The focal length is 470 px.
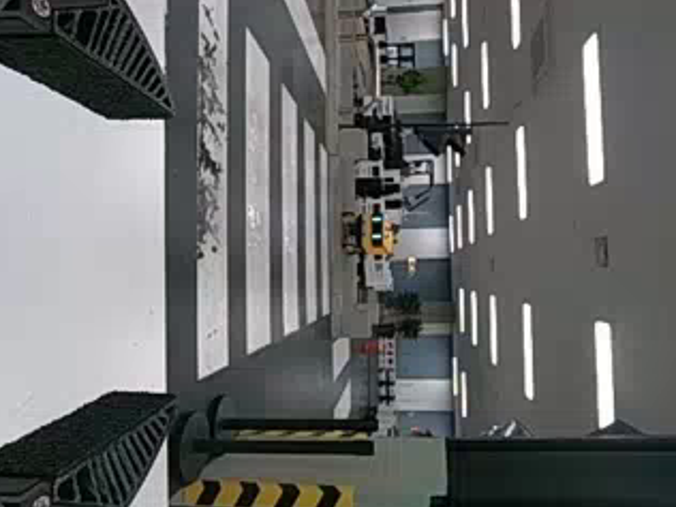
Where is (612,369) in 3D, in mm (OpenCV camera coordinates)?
(2199, 925, 3638)

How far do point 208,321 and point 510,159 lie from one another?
5.877 meters

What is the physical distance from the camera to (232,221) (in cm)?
287.8

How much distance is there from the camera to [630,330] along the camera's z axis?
337.0cm

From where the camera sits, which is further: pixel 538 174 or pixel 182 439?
pixel 538 174

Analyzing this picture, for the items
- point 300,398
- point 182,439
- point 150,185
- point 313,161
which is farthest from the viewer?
point 313,161

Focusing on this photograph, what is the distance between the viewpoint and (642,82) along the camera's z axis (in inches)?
123.07

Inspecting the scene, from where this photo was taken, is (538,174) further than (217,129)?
Yes

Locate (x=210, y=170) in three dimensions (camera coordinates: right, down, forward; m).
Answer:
(-0.700, -0.461, 2.577)

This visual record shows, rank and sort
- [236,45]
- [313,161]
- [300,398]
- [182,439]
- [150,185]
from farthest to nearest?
[313,161] → [300,398] → [236,45] → [182,439] → [150,185]

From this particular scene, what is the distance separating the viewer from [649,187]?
307.8 cm

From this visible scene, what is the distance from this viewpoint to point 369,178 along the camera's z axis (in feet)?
30.133

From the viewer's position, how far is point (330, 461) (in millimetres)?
2452

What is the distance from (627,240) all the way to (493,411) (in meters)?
5.734

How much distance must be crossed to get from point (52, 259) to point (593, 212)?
14.330 feet

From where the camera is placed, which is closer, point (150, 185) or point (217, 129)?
point (150, 185)

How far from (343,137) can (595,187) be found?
3714 mm

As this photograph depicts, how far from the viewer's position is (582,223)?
4.236 meters

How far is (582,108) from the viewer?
4179mm

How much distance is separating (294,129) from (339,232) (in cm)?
277.4

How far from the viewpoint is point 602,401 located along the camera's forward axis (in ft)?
12.452

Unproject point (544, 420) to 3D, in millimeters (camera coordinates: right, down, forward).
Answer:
(2444, 1977, 5411)

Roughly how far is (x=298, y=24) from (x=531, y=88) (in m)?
3.054
